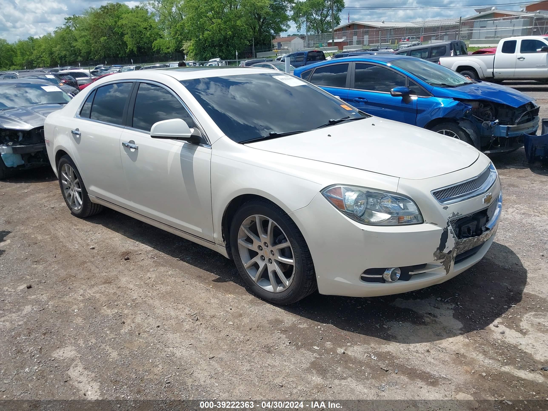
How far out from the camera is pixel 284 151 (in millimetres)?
3318

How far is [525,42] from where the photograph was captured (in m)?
15.8

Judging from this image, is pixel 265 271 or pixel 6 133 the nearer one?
pixel 265 271

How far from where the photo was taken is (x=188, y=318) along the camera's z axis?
3350 mm

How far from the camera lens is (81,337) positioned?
319 cm

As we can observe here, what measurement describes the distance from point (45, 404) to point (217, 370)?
99cm

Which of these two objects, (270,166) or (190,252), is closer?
(270,166)

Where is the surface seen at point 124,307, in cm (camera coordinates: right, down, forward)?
(-118, 80, 354)

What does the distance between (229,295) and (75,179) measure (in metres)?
2.84

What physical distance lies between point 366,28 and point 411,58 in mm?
68859

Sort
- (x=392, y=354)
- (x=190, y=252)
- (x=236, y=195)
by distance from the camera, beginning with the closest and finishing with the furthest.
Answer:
(x=392, y=354)
(x=236, y=195)
(x=190, y=252)

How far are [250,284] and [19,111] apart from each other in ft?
21.3

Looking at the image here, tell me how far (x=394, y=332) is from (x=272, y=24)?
231 feet

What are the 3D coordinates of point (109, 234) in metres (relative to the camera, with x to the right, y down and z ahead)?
(-1.87, 0.33, 5.12)

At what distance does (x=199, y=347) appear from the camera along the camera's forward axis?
2998 millimetres

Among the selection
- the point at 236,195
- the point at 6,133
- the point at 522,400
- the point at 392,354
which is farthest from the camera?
the point at 6,133

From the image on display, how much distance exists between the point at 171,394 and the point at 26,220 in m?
4.19

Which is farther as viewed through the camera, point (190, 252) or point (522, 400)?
point (190, 252)

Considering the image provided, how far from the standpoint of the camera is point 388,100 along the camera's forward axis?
7.07 metres

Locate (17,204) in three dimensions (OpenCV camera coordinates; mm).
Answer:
(-3674, -8, 6453)

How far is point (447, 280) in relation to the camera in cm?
312

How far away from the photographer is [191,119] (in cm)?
376

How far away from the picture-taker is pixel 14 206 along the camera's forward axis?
6.42 meters
